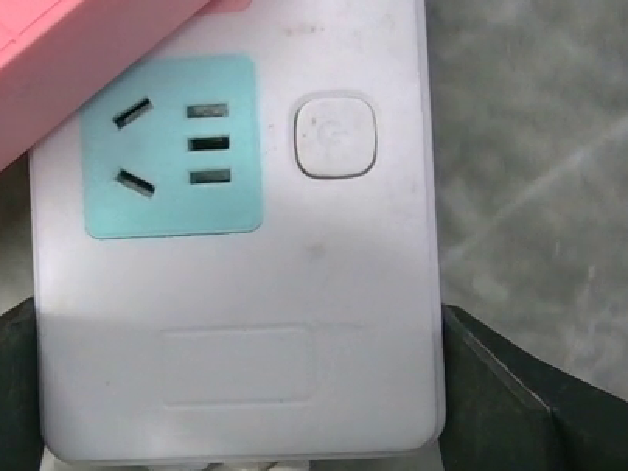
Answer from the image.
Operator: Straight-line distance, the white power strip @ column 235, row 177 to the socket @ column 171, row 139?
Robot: approximately 1.4 centimetres
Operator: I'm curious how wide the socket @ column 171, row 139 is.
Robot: approximately 3.4 centimetres
